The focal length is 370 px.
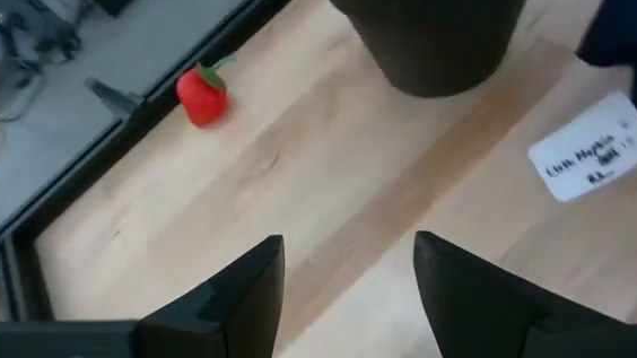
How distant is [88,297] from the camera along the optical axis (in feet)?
0.89

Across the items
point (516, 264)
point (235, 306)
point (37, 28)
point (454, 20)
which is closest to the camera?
point (235, 306)

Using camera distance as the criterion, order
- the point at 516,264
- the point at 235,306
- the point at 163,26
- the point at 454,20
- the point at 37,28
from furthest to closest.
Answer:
the point at 37,28
the point at 163,26
the point at 516,264
the point at 454,20
the point at 235,306

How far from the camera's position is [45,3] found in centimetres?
210.0

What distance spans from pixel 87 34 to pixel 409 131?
2.40m

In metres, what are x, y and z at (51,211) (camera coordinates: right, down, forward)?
(-0.239, 0.029, 0.319)

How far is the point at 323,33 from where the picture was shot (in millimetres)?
301

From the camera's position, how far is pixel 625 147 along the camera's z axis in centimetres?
17.0

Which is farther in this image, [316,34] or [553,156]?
[316,34]

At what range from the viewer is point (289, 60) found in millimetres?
301

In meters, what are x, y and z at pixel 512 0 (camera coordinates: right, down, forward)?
(0.085, -0.078, 0.161)

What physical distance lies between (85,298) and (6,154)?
210.9 cm

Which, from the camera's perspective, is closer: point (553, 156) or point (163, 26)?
point (553, 156)

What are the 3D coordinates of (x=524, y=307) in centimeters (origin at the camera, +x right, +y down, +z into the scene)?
(3.5, 2.2, 6.2)

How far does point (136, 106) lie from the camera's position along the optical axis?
1.011 ft

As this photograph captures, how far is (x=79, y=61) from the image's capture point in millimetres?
1956

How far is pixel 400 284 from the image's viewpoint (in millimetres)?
199

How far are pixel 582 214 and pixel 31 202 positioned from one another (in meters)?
0.41

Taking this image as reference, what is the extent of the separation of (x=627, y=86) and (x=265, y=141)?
0.728ft

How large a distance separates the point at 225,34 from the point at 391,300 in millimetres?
256

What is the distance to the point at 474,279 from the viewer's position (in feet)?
0.24

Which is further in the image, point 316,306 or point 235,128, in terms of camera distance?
point 235,128

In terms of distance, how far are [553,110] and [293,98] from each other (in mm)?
172
